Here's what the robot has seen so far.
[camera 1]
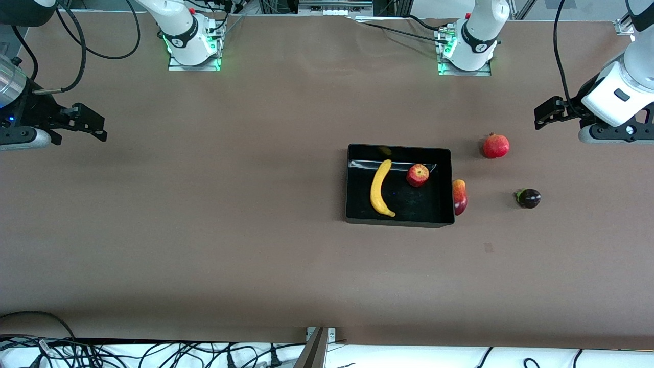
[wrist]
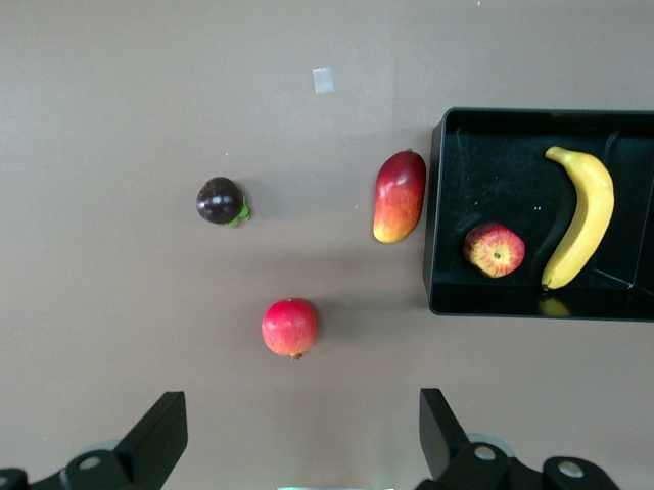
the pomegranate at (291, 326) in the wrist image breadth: 76 mm
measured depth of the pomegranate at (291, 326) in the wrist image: 521 mm
